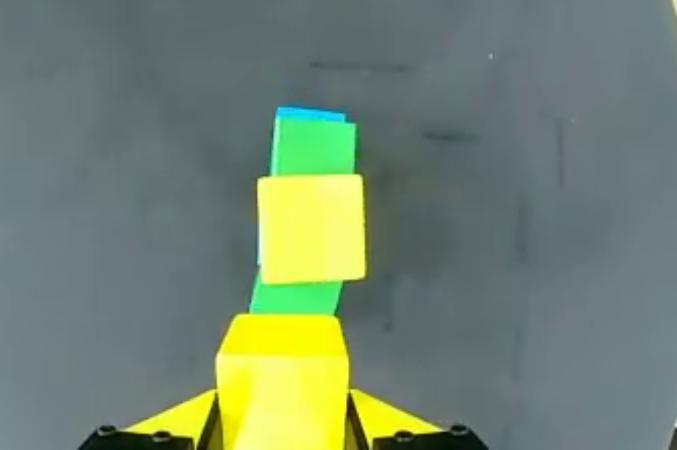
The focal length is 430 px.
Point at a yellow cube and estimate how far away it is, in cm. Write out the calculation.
Position in the image: (311, 213)
Edge pixels: (310, 177), (313, 280)
Span in pixels = √((313 - 310)² + (280 - 177)²) = 103 px
True span ≈ 2.9 cm
Distance = focal length × true span / span in pixels = 430 × 2.9 / 103 = 12.1 cm
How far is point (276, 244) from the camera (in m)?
0.12
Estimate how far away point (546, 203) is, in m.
0.22
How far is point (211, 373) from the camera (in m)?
0.21
